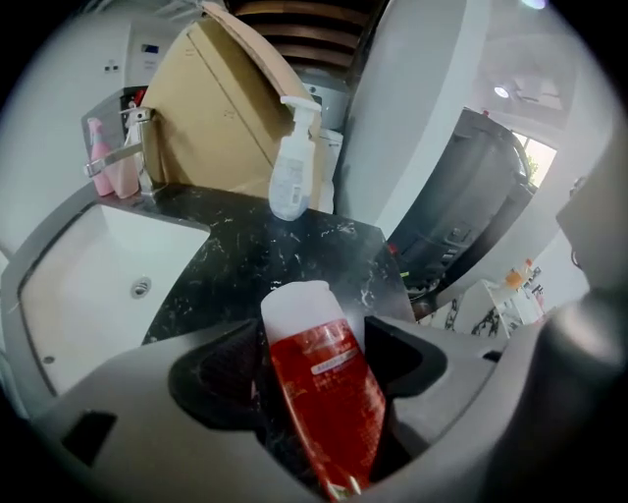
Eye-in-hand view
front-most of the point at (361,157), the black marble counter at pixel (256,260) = the black marble counter at pixel (256,260)
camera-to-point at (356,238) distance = 253 millimetres
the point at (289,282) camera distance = 163 millimetres
